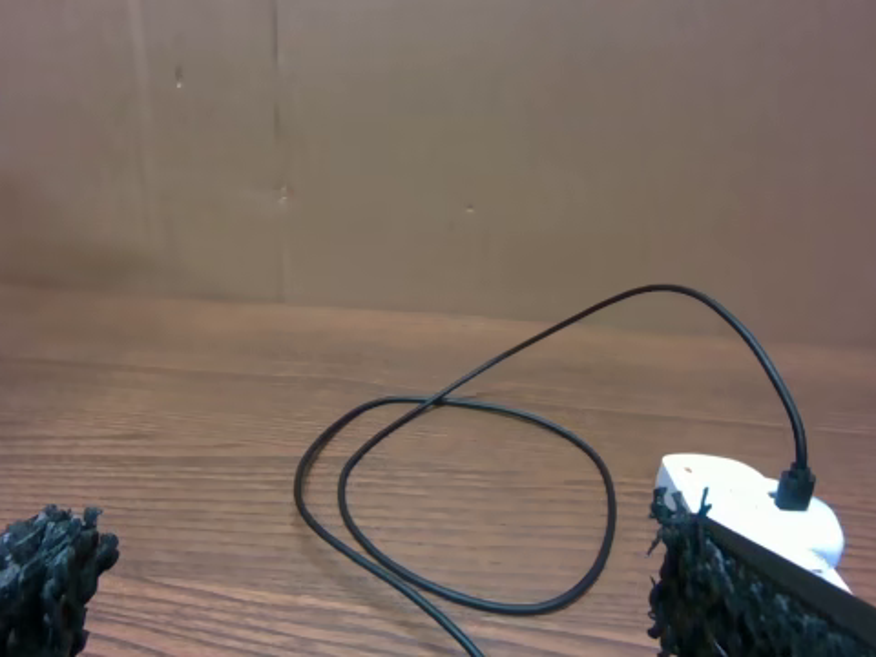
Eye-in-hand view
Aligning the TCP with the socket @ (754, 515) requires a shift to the right.
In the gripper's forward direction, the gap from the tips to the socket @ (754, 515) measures 15.1 centimetres.
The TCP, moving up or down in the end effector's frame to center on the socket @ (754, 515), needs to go 13.1 centimetres down.
